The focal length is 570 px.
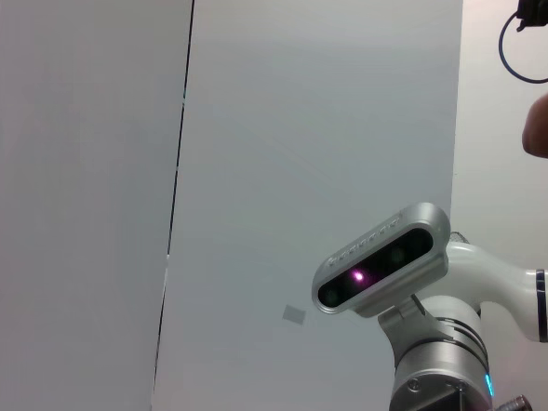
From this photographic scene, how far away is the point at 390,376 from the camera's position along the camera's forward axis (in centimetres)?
76.6

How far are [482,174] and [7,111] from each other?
1.91 meters

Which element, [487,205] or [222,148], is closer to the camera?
[222,148]

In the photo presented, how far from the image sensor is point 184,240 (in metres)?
0.85

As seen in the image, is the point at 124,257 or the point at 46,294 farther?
the point at 124,257

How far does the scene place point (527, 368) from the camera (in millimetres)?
1838

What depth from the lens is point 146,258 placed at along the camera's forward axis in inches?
31.03

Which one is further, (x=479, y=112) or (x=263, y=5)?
(x=479, y=112)

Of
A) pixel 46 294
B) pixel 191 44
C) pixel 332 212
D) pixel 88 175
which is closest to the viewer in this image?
pixel 46 294

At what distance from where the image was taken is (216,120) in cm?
87.3

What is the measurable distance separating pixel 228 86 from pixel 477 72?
1379 millimetres

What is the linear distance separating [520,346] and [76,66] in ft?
5.65

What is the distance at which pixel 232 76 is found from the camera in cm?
88.2

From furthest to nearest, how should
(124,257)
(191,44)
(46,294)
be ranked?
1. (191,44)
2. (124,257)
3. (46,294)

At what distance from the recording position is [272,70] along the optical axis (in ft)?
2.86

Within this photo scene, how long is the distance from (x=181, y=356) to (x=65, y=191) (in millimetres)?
340

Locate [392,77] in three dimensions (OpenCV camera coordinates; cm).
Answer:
(17.1, -18.6, 83.1)

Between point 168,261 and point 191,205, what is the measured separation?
0.09 metres

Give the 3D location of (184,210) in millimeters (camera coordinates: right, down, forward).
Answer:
(-135, 8, 857)

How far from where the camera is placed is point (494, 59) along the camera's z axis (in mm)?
1976

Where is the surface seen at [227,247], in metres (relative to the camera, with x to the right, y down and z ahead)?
(-0.069, 0.063, 0.836)

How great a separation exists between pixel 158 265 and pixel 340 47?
42.3 cm

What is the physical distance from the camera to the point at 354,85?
840 mm
